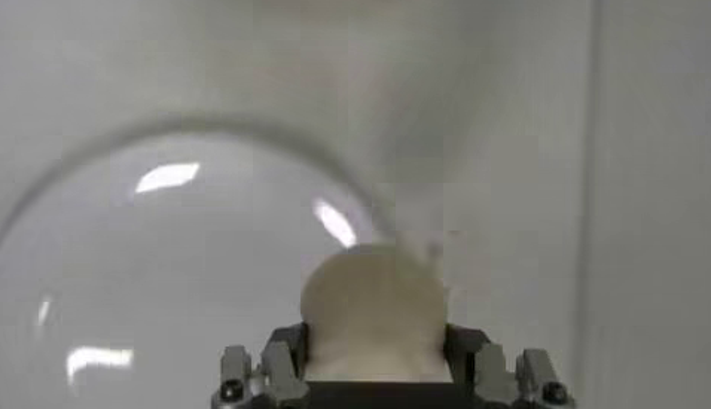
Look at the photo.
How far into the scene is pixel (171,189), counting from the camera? about 0.360 metres
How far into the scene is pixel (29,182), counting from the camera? about 0.340 metres
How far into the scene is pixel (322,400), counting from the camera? about 0.152 metres
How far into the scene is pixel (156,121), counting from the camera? about 0.362 metres
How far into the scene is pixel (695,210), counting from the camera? about 0.365 metres
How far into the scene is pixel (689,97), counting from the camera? about 0.382 metres
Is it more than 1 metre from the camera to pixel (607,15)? no
